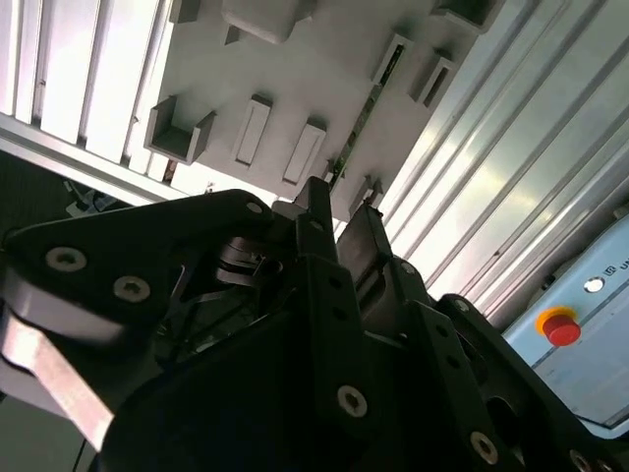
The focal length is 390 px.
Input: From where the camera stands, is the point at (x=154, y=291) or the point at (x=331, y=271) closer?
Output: The point at (x=154, y=291).
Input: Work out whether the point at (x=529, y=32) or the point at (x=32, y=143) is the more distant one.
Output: The point at (x=32, y=143).
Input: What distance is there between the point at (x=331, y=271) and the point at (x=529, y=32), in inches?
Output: Approx. 11 inches.
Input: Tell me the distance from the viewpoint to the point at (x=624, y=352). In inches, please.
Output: Approx. 16 inches.
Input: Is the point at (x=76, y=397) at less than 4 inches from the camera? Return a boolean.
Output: True
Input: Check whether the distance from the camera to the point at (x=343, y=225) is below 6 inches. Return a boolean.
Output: False
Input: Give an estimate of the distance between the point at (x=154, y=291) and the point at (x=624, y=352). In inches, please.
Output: Approx. 19 inches.
